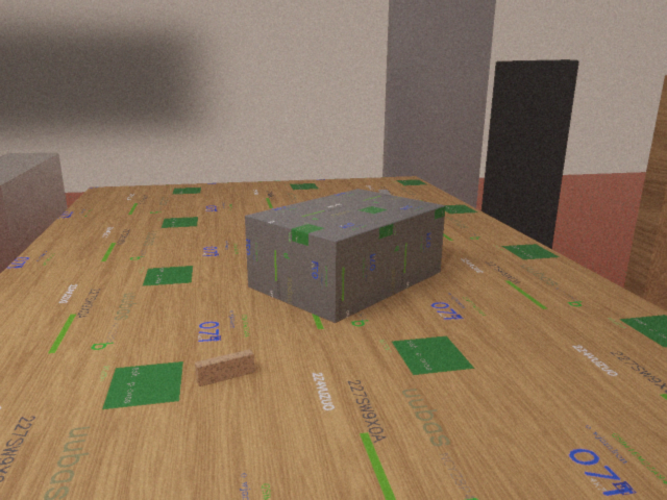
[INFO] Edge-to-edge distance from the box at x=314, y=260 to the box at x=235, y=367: 123 millimetres
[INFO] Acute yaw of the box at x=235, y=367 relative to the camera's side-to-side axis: 28 deg
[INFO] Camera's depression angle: 19 deg
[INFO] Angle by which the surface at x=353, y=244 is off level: 90 deg
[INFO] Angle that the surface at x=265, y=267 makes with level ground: 90 deg
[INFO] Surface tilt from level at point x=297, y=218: 0 deg
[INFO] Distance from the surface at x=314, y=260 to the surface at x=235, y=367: 159 millimetres
